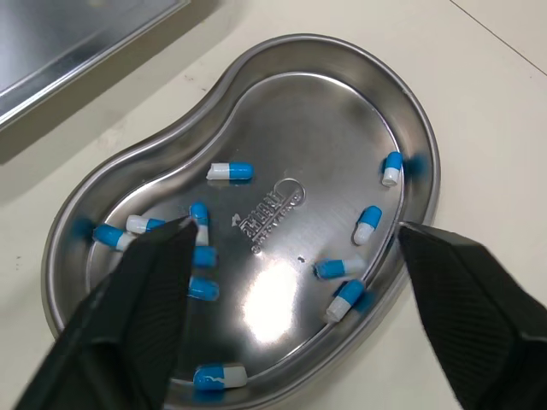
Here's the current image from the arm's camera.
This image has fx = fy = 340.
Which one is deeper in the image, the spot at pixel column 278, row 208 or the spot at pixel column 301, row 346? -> the spot at pixel column 278, row 208
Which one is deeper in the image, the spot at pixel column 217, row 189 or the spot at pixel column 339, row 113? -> the spot at pixel column 339, row 113
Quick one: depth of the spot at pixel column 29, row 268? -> 13.6 cm
